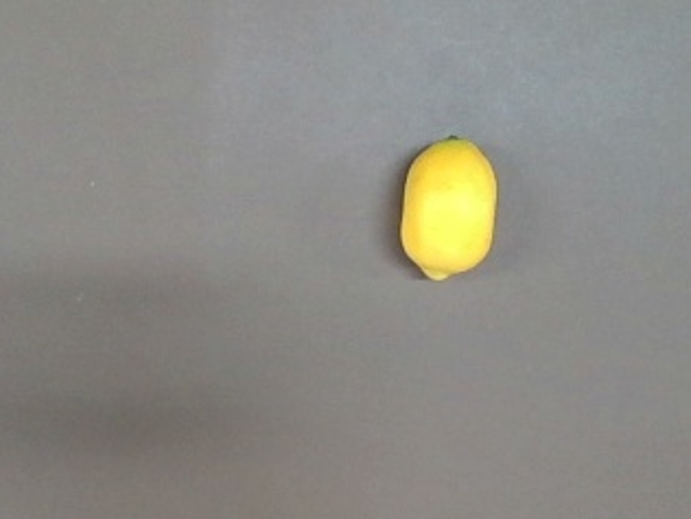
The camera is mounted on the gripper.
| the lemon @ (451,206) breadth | 60 mm |
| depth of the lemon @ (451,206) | 530 mm |
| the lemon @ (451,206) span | 89 mm |
